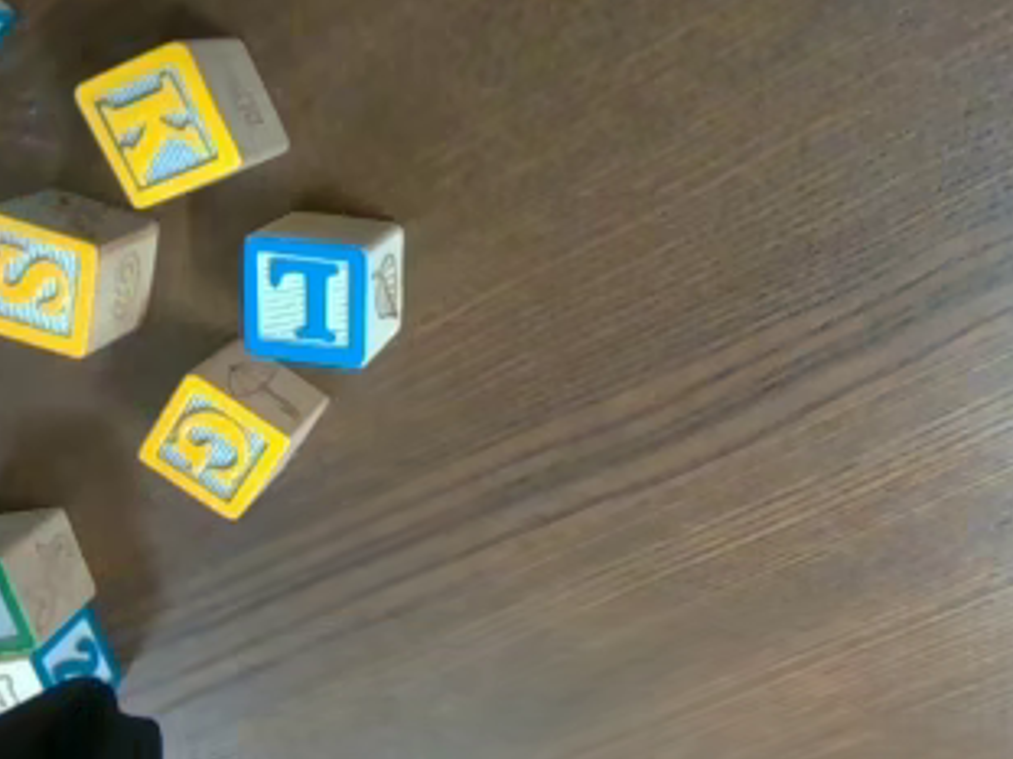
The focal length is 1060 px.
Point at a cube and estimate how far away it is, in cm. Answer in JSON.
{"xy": [63, 249], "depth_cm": 25.3}
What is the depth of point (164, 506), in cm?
30.9
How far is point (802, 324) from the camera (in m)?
0.279
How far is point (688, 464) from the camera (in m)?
0.294
